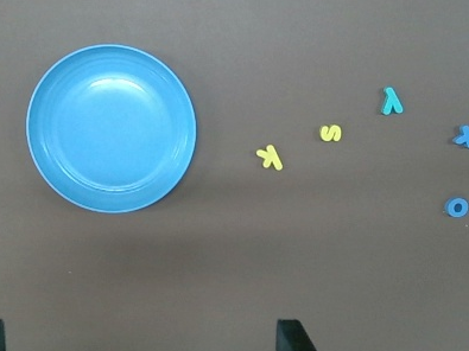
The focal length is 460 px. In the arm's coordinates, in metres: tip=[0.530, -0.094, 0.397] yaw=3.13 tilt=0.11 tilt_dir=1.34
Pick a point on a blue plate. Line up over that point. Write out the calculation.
Blue plate: at (111, 112)
Where the gripper would land: (170, 144)
Gap right in the image: about -0.070 m
Gap up in the image: about 0.039 m
Image right, in the arm's axes = (cos(yaw), sin(yaw)) = (cos(3.13), sin(3.13)) = (-1.000, 0.012)
Image up, in the arm's axes = (-sin(yaw), cos(yaw)) = (-0.012, -1.000)
Move = gap right * image right + gap up * image up = -0.070 * (-1.000, 0.012) + 0.039 * (-0.012, -1.000) = (0.070, -0.040) m
New position = tip + move = (0.530, -0.094) + (0.070, -0.040) = (0.600, -0.134) m
Length of the move = sqrt(0.070^2 + (-0.040)^2) = 0.081 m
Lined up to begin with (within 0.02 m)? 0.081 >= 0.02, so no
